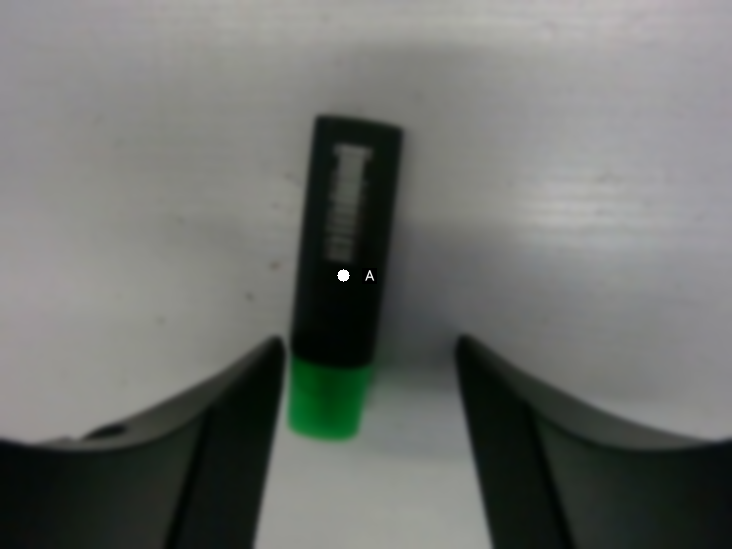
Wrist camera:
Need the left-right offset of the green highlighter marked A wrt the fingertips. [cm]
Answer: left 0.7 centimetres
